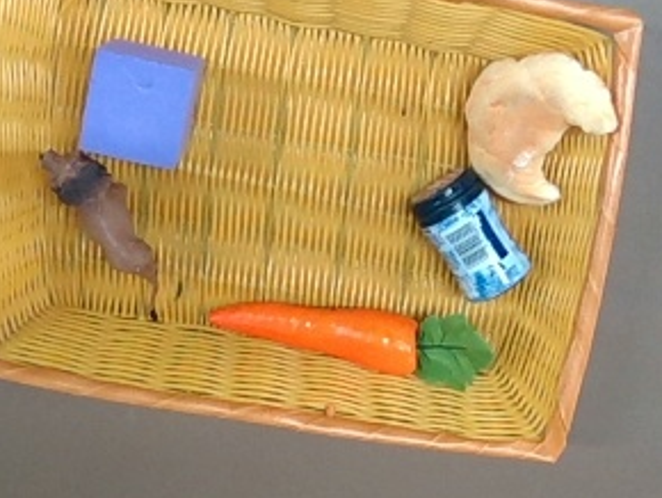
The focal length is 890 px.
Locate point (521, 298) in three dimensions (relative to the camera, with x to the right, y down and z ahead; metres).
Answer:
(0.126, 0.033, 0.585)

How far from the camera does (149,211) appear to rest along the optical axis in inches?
23.15

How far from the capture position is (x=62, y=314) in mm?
595

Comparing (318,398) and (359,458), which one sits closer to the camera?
(318,398)

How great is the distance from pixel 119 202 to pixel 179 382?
12.0cm

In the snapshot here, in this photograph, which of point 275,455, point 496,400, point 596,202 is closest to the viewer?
point 596,202

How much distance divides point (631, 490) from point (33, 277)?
0.443 metres

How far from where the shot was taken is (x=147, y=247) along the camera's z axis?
22.09 inches

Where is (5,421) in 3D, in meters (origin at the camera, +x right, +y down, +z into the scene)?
(-0.228, 0.121, 0.617)

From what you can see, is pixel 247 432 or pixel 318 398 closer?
pixel 318 398

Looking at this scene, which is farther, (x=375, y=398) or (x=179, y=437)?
(x=179, y=437)

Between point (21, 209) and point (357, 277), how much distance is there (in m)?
0.222

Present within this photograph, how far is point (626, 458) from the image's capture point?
2.052ft

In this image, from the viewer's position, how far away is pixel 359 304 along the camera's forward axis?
0.601 metres

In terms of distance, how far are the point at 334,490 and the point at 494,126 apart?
280 mm

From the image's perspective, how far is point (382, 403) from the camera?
0.572m

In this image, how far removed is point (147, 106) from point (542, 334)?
0.288m

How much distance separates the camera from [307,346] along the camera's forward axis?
1.944 ft

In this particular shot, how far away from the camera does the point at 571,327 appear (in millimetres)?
556

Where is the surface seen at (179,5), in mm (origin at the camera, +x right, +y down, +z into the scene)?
(-95, -153, 555)

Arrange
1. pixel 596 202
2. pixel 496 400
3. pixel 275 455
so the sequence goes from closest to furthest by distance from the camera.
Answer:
1. pixel 596 202
2. pixel 496 400
3. pixel 275 455

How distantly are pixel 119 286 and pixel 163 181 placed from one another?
0.079m

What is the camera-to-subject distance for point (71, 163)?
52.3 cm
